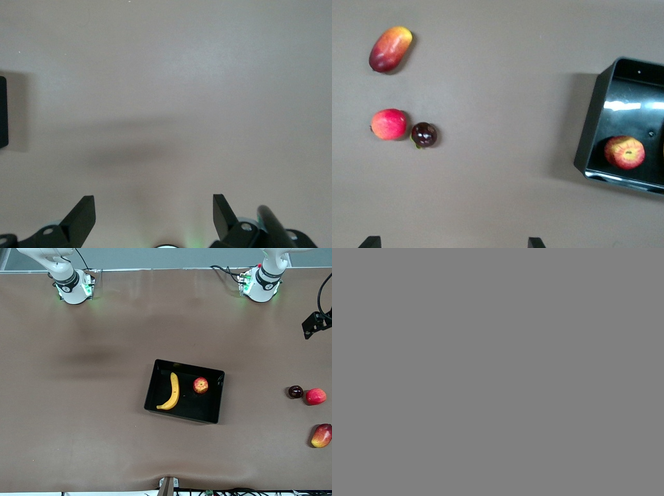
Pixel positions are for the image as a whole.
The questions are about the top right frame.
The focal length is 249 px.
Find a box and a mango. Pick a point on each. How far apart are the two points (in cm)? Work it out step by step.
Box: pixel (593, 131), depth ≈ 49.7 cm
Mango: pixel (389, 48), depth ≈ 55.3 cm
Gap across the image ≈ 46.8 cm
Depth gap = 55.3 - 49.7 = 5.6 cm
Total distance = sqrt(gap across the image^2 + depth gap^2) = sqrt(46.8^2 + 5.6^2) = 47.1 cm
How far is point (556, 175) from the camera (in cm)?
60.2
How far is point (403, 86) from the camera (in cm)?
61.4
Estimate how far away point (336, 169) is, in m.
0.659
